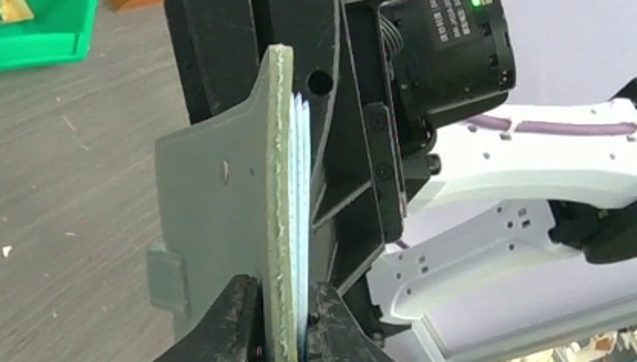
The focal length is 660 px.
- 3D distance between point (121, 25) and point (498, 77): 545 millimetres
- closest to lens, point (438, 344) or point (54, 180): point (54, 180)
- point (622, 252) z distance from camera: 504 millimetres
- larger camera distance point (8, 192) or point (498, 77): point (8, 192)
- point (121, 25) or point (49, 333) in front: point (49, 333)
